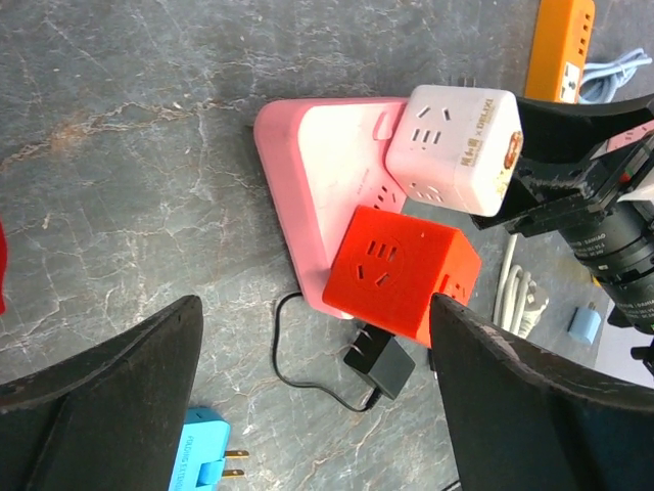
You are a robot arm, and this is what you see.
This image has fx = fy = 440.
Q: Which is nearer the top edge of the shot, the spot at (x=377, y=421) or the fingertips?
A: The fingertips.
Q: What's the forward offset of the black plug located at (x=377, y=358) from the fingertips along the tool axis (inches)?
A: About 2.3 in.
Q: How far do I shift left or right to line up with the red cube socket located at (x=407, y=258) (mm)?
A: Right: 46 mm.
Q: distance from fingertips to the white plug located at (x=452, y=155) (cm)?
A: About 12.8 cm.
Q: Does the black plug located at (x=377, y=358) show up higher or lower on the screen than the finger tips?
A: Lower.
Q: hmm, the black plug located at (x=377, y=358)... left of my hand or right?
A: Right.
